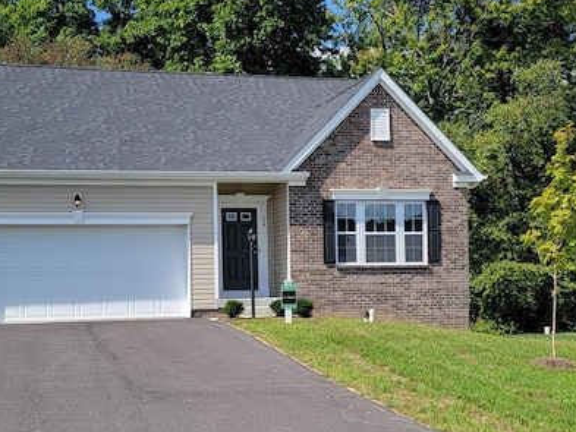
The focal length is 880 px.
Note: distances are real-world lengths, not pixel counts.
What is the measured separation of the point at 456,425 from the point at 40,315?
11815mm

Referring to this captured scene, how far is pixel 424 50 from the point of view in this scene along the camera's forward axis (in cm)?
3703

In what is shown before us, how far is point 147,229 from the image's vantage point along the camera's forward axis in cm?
1941

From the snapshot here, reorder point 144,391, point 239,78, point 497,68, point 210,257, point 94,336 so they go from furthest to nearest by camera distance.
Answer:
point 497,68, point 239,78, point 210,257, point 94,336, point 144,391

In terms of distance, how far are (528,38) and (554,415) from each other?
30587mm

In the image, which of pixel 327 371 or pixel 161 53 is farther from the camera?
pixel 161 53

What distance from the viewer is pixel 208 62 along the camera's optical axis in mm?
36912

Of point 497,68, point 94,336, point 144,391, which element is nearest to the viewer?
point 144,391

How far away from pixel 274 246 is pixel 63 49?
18108mm

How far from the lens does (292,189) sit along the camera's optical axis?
65.6 feet

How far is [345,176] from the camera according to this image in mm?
20395

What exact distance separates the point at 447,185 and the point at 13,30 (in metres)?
24.9

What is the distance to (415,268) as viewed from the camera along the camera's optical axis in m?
20.7

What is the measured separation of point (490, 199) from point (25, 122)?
20.1 m

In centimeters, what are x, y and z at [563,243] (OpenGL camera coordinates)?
(452, -46, -1457)

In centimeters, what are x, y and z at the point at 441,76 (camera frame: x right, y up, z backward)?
(652, 589, -3771)

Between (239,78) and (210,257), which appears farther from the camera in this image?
(239,78)

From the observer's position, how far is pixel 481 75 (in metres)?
37.2

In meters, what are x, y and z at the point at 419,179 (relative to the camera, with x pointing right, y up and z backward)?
(3.12, 0.86, -20.96)

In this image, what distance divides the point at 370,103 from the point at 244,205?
3.83 m

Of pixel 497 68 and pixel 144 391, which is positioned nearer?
pixel 144 391

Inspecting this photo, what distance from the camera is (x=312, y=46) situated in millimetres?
38149

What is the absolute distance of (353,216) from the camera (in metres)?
20.5
